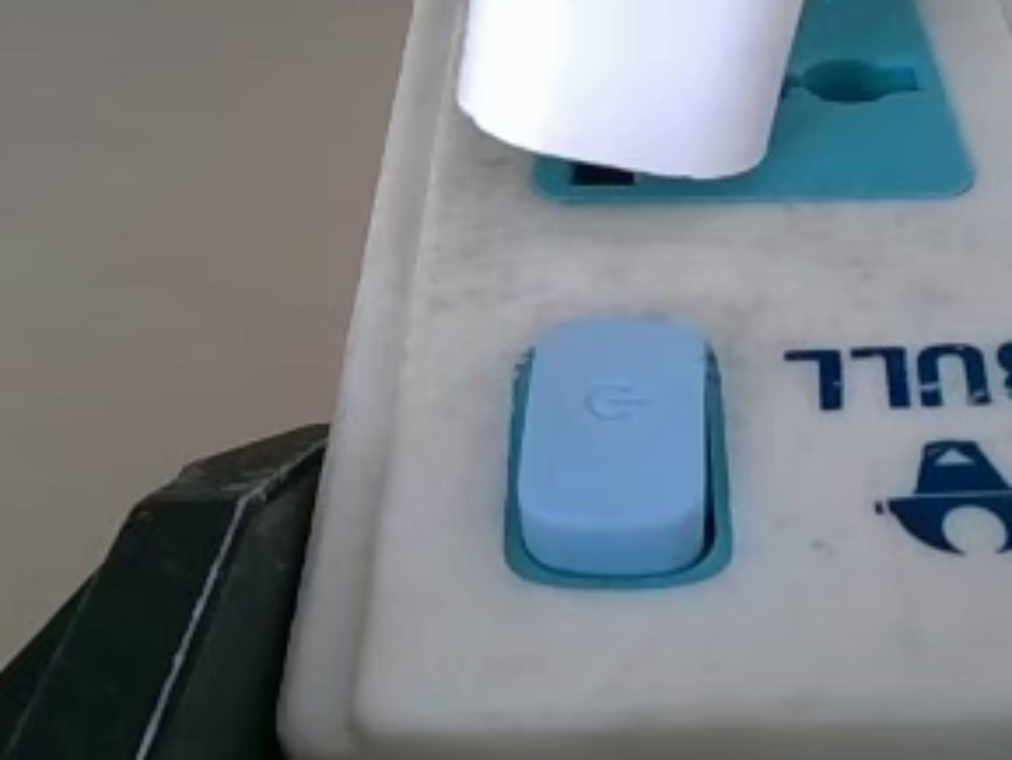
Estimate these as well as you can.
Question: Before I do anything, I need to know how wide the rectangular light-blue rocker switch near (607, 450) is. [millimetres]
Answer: Approximately 11 millimetres.

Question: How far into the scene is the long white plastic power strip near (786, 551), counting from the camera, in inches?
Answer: Approximately 3.0 inches.

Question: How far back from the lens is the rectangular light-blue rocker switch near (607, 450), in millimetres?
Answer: Approximately 77 millimetres.

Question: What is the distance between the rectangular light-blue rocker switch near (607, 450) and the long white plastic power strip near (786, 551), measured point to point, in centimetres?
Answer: Approximately 1.1 centimetres.

